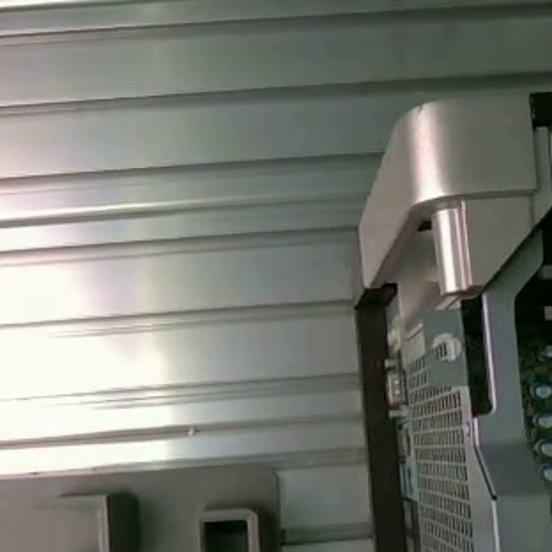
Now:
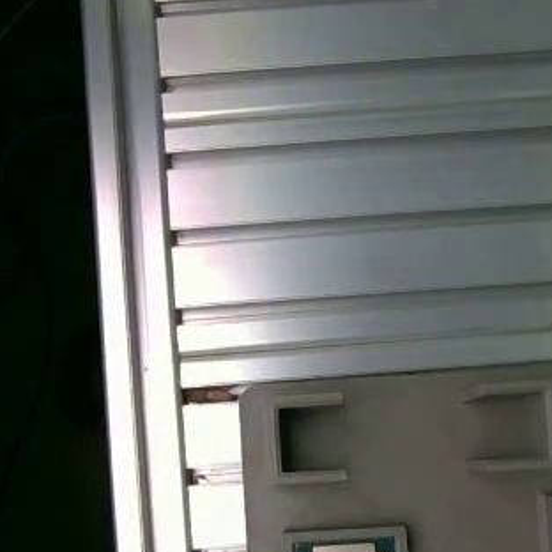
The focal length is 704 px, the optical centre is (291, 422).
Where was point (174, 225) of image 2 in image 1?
out of view
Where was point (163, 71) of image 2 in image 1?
out of view
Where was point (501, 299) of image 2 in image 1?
[110, 405]
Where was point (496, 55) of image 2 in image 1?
[111, 172]
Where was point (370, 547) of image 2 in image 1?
out of view
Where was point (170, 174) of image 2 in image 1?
out of view
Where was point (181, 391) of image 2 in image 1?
out of view
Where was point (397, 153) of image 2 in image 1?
[15, 266]
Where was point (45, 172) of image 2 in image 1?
out of view
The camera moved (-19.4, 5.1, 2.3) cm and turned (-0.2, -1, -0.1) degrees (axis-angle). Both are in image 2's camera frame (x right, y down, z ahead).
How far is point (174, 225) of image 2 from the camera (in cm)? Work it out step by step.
Match in image 1: out of view, so can't triangulate
Depth by eye ~ 35.2 cm
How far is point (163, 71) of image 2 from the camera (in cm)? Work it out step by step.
Match in image 1: out of view, so can't triangulate
Depth by eye ~ 35.5 cm
